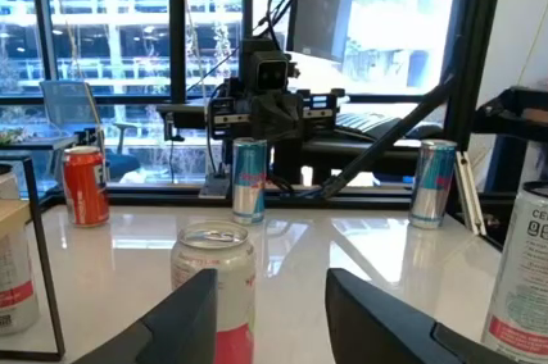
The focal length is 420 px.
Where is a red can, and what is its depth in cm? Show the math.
Pixel: (85, 183)
Opposite edges: (80, 146), (89, 226)
Size in the image = √((89 − 80)² + (226 − 146)²) = 81 px
Physical size ≈ 12.6 cm
Depth = focal length × physical size / size in the image = 420 × 12.6 / 81 = 65.3 cm
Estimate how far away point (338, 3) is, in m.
1.154
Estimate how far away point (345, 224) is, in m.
0.688
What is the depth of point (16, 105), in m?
3.117
